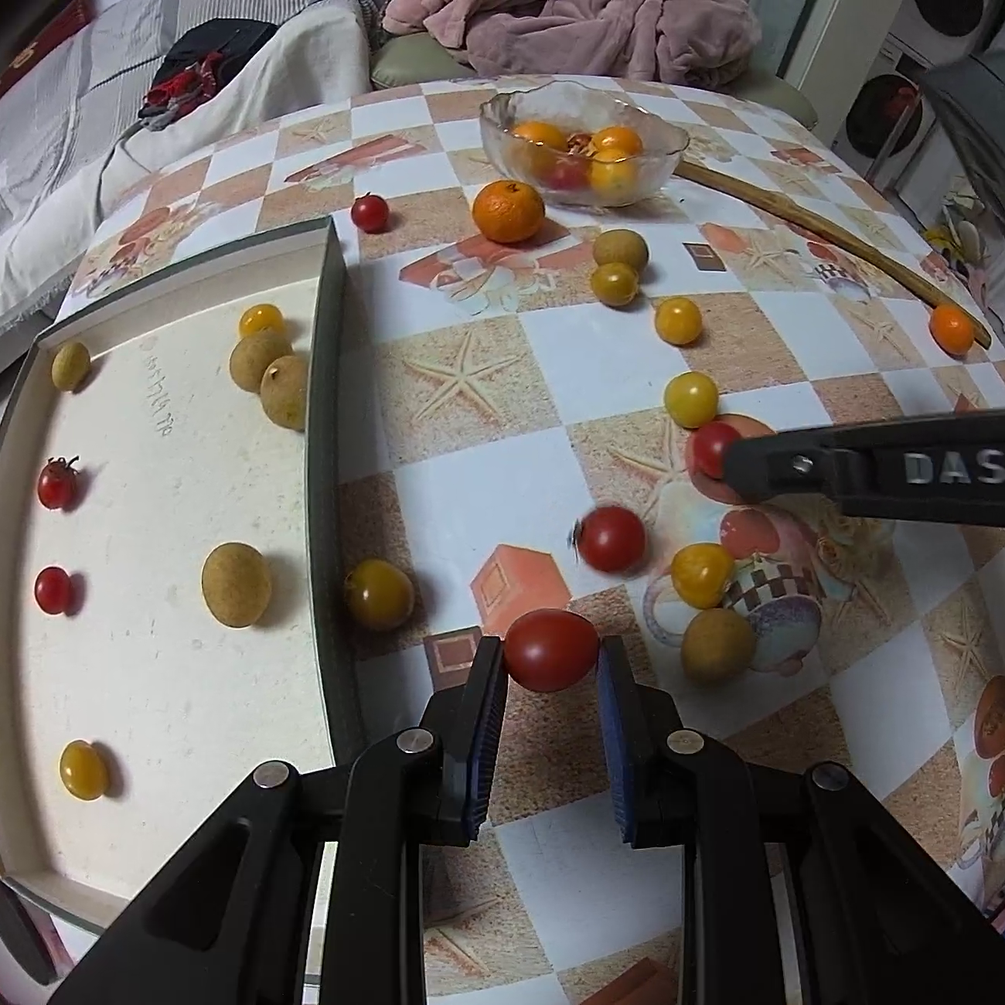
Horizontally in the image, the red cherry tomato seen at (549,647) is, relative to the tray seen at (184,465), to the right.
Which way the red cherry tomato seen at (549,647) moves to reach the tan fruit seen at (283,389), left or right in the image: left.
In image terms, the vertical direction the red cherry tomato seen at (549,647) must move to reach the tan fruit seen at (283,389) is up.
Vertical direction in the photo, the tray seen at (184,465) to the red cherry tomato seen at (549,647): down.
